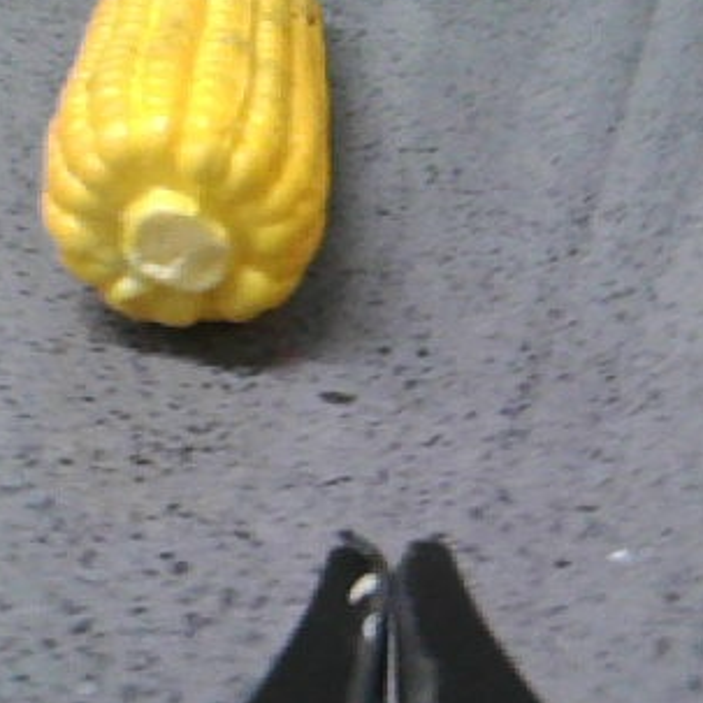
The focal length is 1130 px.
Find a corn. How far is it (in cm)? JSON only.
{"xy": [189, 131], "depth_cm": 18.2}
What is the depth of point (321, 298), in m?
0.229
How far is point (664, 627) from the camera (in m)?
0.176
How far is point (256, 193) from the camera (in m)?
0.186
